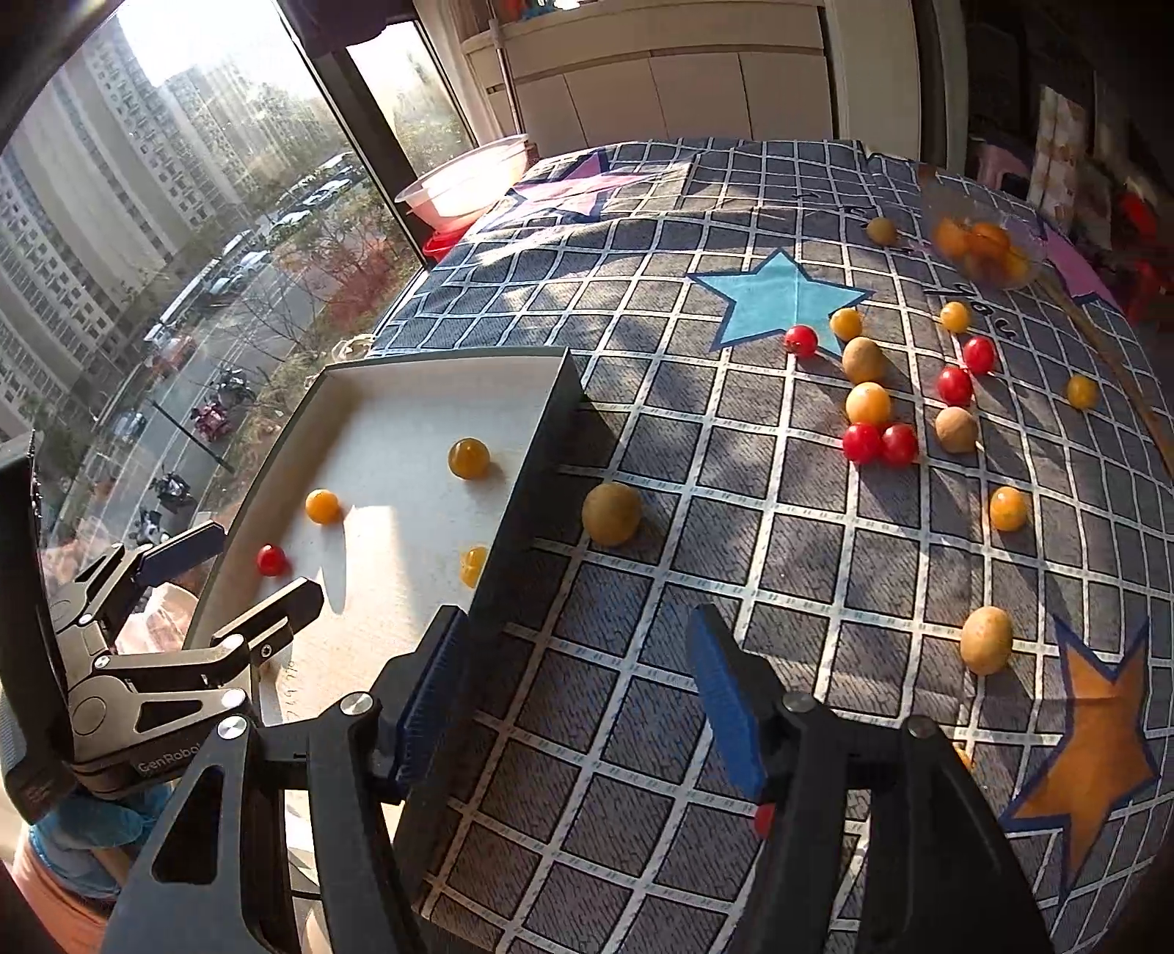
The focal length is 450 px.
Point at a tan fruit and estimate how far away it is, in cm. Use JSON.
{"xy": [612, 512], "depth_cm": 18.8}
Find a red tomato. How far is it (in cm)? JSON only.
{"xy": [271, 560], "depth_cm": 23.8}
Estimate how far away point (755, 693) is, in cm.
7.8
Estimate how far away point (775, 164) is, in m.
0.37
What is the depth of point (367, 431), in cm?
29.1
